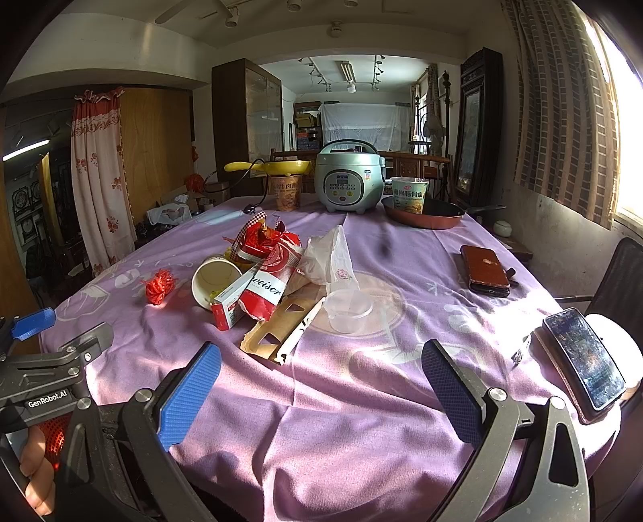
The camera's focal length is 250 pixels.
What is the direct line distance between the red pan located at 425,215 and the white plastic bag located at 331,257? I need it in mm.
395mm

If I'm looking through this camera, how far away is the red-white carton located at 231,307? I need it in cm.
27.8cm

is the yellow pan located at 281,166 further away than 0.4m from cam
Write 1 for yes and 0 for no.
1

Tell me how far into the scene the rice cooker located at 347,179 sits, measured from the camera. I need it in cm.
64.7cm

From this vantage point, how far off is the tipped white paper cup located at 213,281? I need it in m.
0.312m

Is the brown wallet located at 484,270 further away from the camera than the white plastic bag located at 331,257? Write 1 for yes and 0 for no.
1

